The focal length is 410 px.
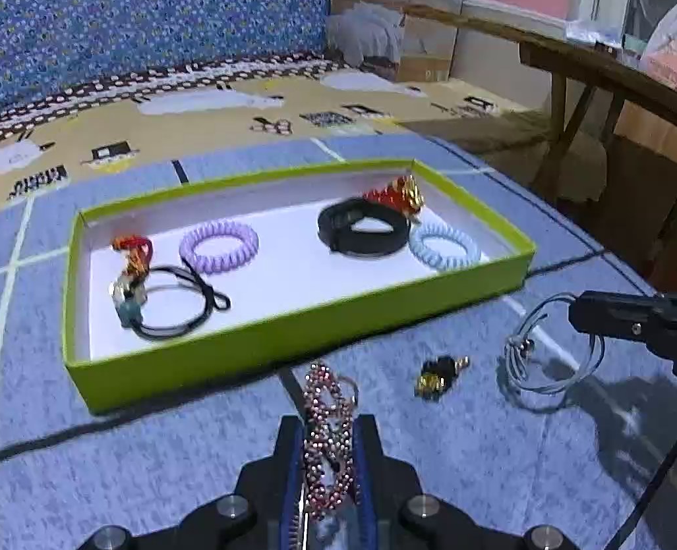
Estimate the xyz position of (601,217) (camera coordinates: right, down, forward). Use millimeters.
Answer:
(839, -207, 1095)

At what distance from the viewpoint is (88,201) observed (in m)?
0.313

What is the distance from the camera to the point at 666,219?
0.937m

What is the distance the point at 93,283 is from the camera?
22.7 centimetres

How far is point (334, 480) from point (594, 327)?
0.142 m

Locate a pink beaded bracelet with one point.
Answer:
(326, 444)

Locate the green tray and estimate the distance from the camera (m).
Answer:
[265, 340], 0.177 m

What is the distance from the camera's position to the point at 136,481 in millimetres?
133

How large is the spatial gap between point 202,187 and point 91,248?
0.092 meters

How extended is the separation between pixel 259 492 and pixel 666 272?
4.222 feet

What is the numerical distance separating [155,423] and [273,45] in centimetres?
151.1

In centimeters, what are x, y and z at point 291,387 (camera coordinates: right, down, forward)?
(-2.2, 5.2, 18.1)

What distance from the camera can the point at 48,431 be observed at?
14.1cm

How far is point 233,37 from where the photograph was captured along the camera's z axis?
1.230m

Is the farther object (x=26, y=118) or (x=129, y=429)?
(x=26, y=118)

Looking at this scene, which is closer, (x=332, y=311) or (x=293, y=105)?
(x=332, y=311)

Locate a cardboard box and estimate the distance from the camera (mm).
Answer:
[393, 14], 1123 mm

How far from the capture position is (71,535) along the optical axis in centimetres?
10.7

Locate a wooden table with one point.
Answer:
(628, 88)

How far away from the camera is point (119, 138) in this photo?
66.0 cm

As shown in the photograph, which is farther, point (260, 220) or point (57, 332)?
point (260, 220)
